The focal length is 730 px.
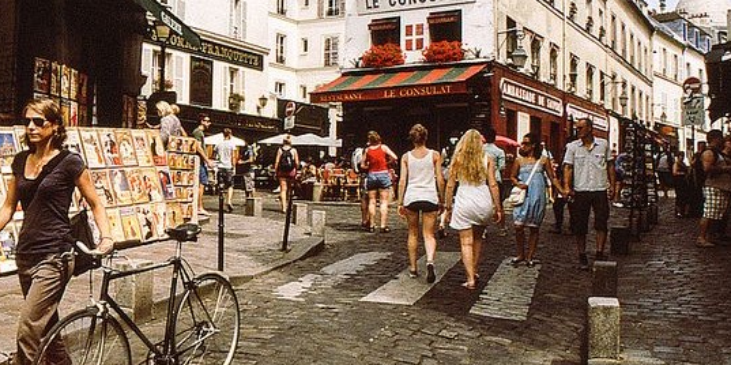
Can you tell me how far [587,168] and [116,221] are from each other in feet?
19.7

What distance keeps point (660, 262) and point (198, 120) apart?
2217 centimetres

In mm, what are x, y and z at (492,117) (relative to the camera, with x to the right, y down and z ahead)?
(4136, -2135, 24249)

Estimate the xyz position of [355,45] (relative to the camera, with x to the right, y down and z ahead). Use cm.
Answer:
(-37, -505, 2678)

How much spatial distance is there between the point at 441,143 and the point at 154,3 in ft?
51.5

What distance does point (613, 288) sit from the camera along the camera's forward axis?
6.33m

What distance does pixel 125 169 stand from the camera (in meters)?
9.62

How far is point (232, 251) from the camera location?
10057 mm

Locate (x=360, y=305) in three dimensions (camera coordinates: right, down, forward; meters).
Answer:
(-0.06, 1.19, 7.08)

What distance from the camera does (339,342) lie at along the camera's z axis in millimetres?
5728

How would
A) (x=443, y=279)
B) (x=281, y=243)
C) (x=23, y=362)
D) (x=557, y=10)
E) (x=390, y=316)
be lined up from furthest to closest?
(x=557, y=10) > (x=281, y=243) > (x=443, y=279) > (x=390, y=316) > (x=23, y=362)

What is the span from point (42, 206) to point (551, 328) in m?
4.39

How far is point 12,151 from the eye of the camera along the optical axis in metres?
7.90

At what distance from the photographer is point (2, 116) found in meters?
7.92

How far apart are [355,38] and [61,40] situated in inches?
647

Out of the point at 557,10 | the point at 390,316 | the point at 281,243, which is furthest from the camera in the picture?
the point at 557,10

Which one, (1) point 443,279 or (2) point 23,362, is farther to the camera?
(1) point 443,279

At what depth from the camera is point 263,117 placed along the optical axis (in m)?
33.5

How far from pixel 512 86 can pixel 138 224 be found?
60.1 feet

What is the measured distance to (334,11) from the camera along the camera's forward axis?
132ft

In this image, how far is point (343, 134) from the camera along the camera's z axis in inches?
1050

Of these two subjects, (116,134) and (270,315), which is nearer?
(270,315)

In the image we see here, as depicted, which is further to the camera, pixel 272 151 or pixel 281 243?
pixel 272 151
